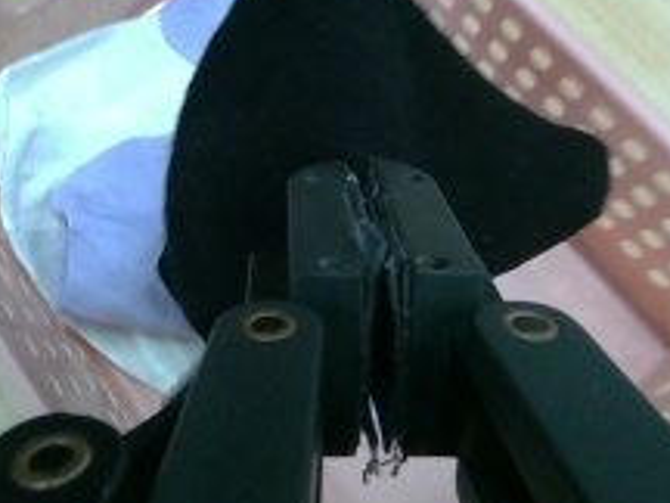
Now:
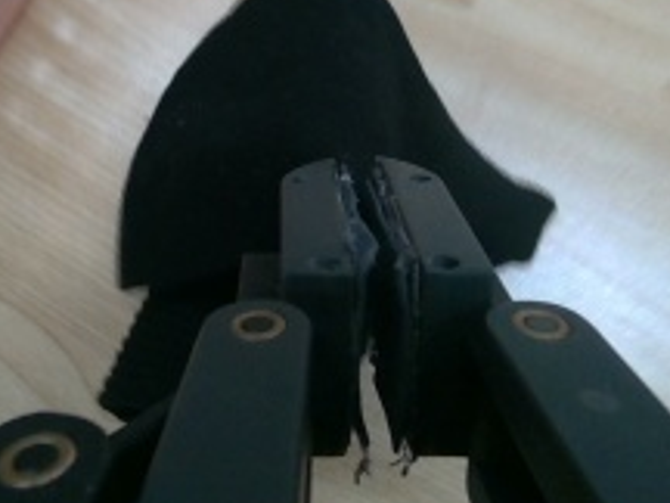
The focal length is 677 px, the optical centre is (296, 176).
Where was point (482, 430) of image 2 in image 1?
on the gripper
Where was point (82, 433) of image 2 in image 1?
on the gripper
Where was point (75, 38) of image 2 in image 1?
out of view
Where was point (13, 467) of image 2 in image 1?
on the gripper
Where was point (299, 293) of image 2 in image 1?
on the gripper
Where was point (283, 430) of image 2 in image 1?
on the gripper
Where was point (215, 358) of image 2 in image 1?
on the gripper
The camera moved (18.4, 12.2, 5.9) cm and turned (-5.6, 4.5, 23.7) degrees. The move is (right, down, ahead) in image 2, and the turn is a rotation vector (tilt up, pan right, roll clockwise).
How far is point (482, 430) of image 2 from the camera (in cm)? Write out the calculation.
Match in image 1: it moves with the camera, so can't triangulate
Estimated depth ≈ 7.5 cm
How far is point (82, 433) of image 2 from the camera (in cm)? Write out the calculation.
Match in image 1: it moves with the camera, so can't triangulate
Estimated depth ≈ 5.8 cm
